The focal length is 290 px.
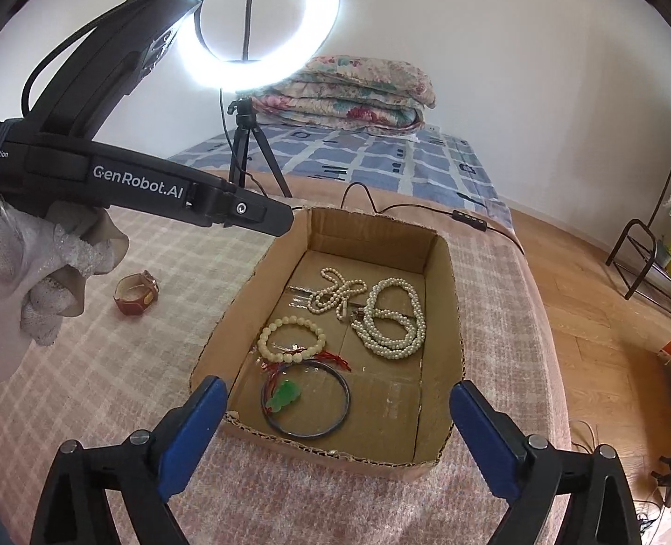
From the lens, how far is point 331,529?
0.139 m

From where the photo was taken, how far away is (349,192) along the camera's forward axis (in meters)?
0.529

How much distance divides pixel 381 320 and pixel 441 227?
0.252 m

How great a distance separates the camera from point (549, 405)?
20.3cm

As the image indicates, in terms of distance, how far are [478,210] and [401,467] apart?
0.595m

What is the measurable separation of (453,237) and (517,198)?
4.517 ft

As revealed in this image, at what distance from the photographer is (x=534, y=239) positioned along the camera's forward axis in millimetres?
1215

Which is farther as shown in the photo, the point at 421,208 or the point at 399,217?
the point at 421,208

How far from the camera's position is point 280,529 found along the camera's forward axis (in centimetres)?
13.7

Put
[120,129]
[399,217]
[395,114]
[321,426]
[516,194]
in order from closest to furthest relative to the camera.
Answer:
1. [321,426]
2. [399,217]
3. [120,129]
4. [395,114]
5. [516,194]

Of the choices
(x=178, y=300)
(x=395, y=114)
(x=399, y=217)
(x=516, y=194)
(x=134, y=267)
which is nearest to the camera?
(x=178, y=300)

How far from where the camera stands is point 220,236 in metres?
0.395

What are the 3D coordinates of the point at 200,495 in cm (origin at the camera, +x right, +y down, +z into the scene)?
(-10.0, 16.1, 14.7)

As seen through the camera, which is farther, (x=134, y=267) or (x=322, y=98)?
(x=322, y=98)

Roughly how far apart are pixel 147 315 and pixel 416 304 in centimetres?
29.9

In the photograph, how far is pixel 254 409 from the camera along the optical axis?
203 millimetres

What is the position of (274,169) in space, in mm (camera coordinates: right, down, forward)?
(-103, -177, 464)

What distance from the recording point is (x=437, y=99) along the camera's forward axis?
1.251m

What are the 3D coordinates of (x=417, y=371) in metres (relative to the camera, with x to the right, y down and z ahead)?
(0.075, 0.089, 0.244)

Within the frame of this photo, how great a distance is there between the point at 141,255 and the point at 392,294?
35.3cm

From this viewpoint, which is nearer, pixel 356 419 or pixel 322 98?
pixel 356 419

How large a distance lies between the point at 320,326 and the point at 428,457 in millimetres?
163

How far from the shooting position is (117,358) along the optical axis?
22.4cm
